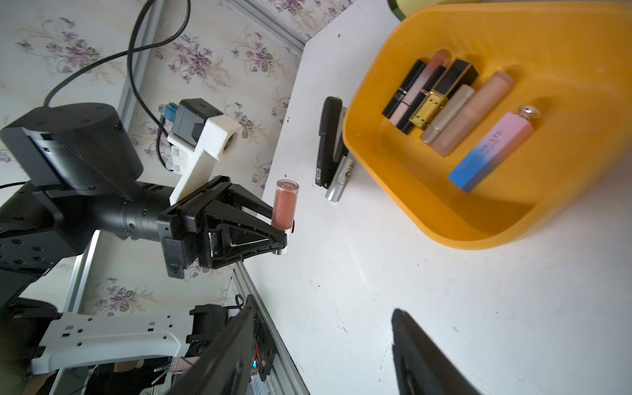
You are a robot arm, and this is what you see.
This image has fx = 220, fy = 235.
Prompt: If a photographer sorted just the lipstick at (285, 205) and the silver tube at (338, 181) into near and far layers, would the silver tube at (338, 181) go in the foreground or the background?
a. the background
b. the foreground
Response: a

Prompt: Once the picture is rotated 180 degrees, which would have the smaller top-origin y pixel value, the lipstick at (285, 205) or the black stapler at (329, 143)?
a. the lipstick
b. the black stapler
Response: a

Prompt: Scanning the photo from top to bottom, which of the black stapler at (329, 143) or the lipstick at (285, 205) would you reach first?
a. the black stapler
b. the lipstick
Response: a

